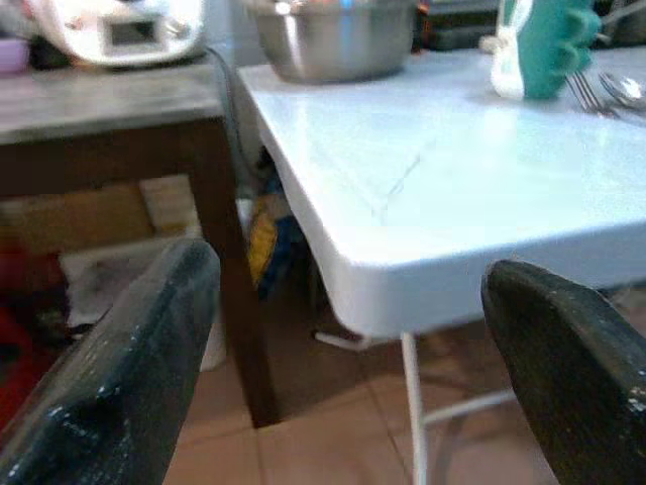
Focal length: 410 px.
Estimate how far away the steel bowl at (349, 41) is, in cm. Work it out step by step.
Actual span ≈ 22.3 cm
Edges: (260, 41), (412, 41)
Span in pixels = 412 − 260 = 152 px
Distance from the camera = focal length × actual span / span in pixels = 410 × 22.3 / 152 = 60.2 cm
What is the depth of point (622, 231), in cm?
22.9
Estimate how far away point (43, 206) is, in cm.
97.7
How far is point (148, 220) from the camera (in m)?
1.088
